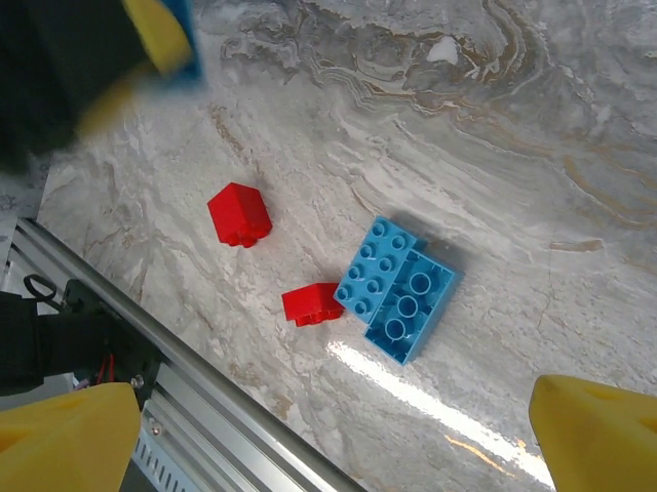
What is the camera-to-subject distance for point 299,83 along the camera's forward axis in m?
0.33

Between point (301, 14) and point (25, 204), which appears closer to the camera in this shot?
point (301, 14)

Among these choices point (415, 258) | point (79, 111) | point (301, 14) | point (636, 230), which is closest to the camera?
point (79, 111)

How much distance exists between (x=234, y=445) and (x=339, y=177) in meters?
0.24

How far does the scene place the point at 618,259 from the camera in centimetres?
20.2

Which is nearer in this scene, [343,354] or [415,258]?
[415,258]

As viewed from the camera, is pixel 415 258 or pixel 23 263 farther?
pixel 23 263

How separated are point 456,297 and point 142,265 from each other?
0.33 meters

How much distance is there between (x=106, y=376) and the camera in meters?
0.42

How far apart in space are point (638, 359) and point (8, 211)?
2.515 ft

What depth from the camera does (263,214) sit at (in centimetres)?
32.8

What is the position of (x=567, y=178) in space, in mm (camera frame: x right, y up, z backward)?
(130, 37, -218)

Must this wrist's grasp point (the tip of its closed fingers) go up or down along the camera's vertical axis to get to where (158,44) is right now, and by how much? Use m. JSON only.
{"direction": "up", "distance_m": 0.114}

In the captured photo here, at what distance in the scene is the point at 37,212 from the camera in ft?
1.93

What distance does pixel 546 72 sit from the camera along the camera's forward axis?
22.7 centimetres

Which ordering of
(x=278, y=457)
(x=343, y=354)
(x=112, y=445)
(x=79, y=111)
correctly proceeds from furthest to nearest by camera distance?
(x=278, y=457) > (x=343, y=354) > (x=79, y=111) > (x=112, y=445)

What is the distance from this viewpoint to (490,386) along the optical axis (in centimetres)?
23.1

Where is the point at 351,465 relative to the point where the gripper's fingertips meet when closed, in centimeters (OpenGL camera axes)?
(1.4, -11.6, -18.1)

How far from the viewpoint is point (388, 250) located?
25.2 centimetres

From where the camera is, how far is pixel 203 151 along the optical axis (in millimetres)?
386

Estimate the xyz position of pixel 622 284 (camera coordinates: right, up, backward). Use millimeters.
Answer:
(148, -19, -201)

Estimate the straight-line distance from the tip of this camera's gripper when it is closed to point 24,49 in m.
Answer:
0.15

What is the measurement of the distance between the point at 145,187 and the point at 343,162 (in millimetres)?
252

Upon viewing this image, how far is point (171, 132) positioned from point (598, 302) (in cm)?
39.9

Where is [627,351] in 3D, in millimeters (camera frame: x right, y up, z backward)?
(148, -52, -197)

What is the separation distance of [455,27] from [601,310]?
0.634 feet

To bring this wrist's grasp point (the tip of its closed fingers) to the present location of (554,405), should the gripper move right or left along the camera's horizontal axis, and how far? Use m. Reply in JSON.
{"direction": "right", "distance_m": 0.047}
